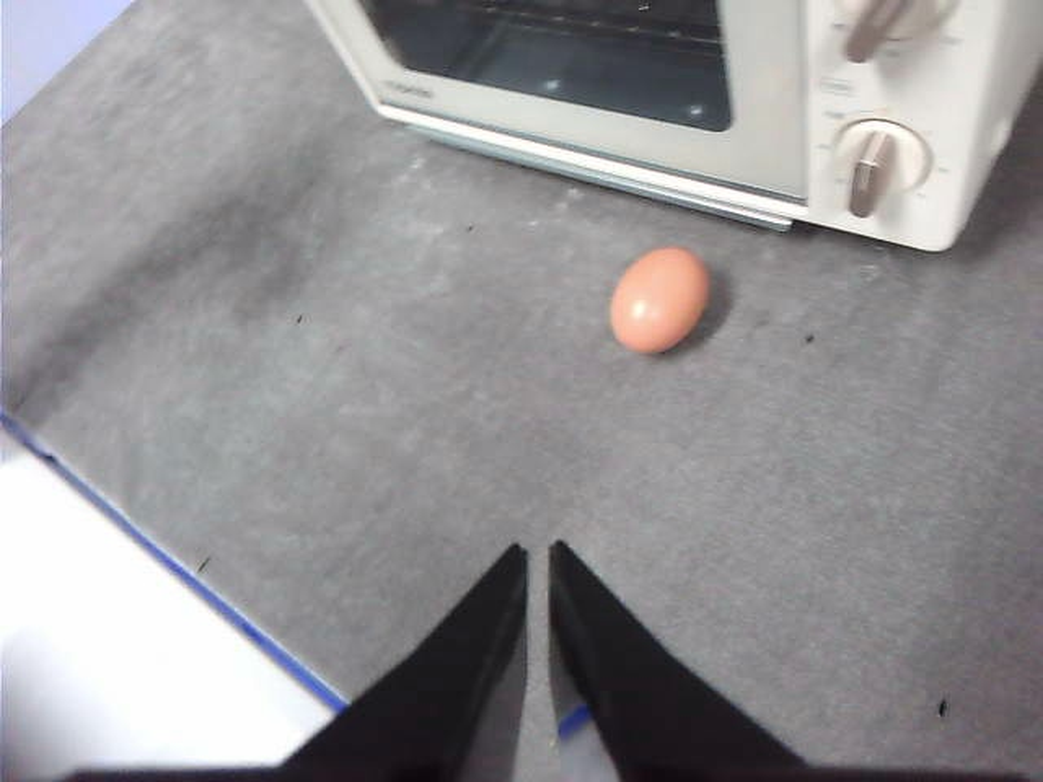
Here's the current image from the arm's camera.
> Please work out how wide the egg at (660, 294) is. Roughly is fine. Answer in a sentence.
The width across the egg at (660, 294) works out to 4 centimetres.
